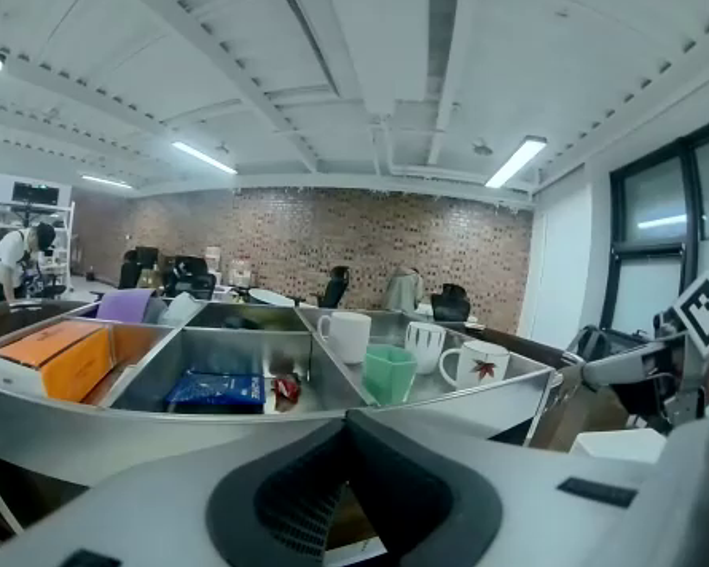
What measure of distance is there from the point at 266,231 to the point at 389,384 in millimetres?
4127

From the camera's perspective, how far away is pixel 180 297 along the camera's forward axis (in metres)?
0.43

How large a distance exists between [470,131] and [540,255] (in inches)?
77.58

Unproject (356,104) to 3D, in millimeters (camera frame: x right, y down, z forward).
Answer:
(28, -1912, 2269)

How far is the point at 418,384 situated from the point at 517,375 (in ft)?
0.58

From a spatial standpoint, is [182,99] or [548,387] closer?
[548,387]

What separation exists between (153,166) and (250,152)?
2.19 metres

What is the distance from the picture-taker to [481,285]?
347.8 centimetres

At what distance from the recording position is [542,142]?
163.2 cm

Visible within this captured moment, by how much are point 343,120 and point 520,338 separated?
293.5cm

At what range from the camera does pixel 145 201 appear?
437.7 cm

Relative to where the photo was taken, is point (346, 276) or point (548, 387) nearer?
point (548, 387)

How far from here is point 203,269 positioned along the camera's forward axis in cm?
210.7

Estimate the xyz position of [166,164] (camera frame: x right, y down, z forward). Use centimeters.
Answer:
(-360.1, -237.1, 372.5)

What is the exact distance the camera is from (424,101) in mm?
2060

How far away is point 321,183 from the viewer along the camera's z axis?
374.9 cm

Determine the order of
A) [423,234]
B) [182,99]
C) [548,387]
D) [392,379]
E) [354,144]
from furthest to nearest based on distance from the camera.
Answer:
1. [423,234]
2. [354,144]
3. [182,99]
4. [548,387]
5. [392,379]

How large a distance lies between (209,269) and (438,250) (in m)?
3.94

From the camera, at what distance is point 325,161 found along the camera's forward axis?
148.35 inches

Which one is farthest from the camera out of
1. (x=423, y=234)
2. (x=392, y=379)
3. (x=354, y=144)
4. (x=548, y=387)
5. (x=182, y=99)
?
(x=423, y=234)

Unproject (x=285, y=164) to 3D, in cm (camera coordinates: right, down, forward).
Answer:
(-114.9, -203.8, 383.0)

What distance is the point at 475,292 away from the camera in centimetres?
349.2
